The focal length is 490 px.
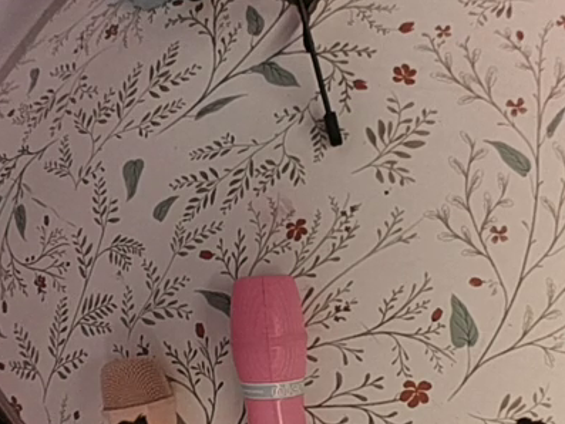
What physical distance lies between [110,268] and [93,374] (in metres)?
0.08

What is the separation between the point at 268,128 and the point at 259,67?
0.05 metres

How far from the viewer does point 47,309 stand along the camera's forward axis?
35.0 centimetres

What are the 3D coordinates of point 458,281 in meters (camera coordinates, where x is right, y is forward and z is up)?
(0.106, 0.277, -0.042)

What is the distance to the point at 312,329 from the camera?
0.29 metres

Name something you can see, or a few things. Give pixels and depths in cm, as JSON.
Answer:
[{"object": "pink microphone", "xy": [269, 413], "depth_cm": 25.4}, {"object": "table", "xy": [560, 157], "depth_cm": 27.5}]

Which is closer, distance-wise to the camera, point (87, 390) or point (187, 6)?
point (87, 390)

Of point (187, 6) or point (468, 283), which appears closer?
point (468, 283)

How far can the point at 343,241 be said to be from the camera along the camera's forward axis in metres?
0.30

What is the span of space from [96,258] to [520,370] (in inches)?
11.88

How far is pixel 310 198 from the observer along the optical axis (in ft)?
1.02

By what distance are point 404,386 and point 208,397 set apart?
0.13 meters

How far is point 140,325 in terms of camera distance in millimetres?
326

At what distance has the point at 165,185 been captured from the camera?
13.49 inches

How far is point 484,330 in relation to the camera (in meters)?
0.27

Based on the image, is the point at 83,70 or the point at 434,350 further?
the point at 83,70

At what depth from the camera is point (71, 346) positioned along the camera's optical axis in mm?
338

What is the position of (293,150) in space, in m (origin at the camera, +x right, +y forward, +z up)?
(0.007, 0.322, 0.041)
